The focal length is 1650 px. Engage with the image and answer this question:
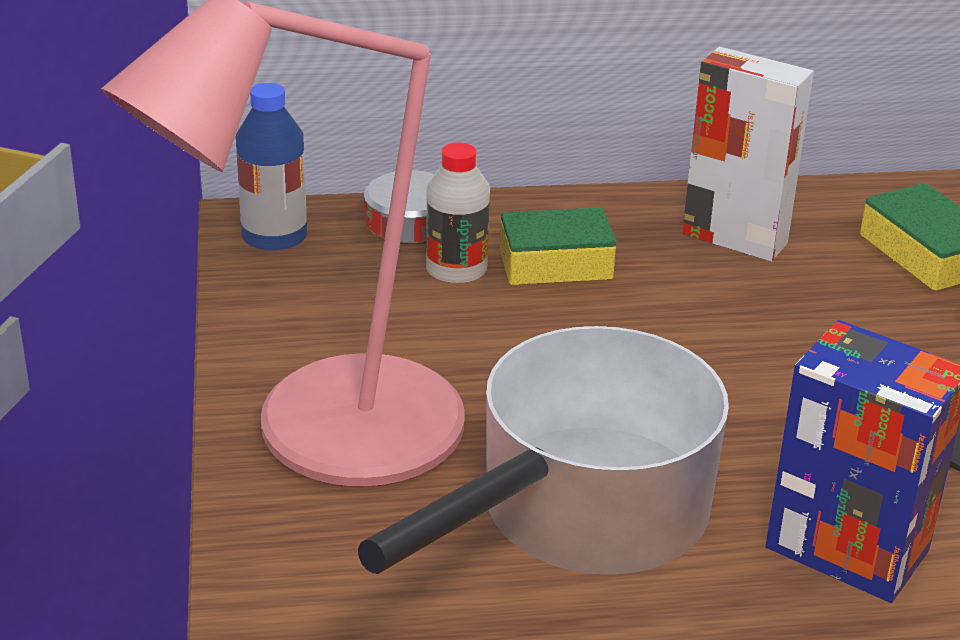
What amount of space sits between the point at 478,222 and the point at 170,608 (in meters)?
0.885

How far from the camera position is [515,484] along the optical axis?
107.7 centimetres

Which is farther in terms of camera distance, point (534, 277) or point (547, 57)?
point (547, 57)

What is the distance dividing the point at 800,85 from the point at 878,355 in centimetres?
38.3

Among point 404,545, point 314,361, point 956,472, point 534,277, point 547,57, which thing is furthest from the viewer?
point 547,57

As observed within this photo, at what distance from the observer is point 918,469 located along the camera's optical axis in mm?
1064

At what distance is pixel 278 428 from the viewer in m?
1.244

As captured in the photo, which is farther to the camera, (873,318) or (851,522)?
(873,318)

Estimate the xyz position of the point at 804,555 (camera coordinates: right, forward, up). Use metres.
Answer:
(0.227, 1.154, -0.165)

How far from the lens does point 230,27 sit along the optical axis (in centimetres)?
99.3

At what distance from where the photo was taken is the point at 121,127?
3.165m

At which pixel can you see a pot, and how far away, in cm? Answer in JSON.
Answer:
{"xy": [594, 423], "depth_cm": 127.5}

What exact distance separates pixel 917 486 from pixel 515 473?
261mm

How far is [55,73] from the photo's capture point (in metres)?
3.354

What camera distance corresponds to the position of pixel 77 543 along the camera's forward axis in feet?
7.152

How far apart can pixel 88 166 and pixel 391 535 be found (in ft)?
7.184

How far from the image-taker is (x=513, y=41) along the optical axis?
1.817 metres

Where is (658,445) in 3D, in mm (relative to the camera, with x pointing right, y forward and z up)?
(136, 1261, -96)
